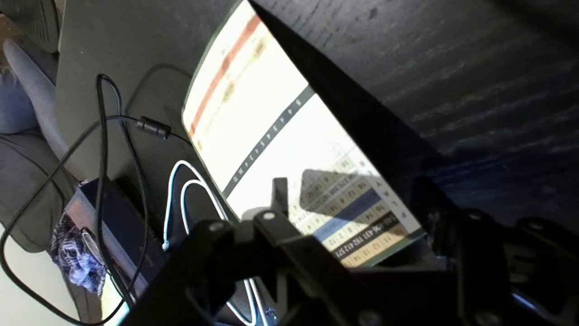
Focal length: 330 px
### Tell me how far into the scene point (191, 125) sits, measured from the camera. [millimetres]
around 226mm

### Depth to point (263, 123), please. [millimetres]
around 180mm

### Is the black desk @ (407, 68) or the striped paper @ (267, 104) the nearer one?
the black desk

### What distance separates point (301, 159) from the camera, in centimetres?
around 16.9cm

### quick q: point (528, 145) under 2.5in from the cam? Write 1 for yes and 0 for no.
0

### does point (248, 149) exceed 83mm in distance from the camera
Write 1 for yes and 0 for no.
1

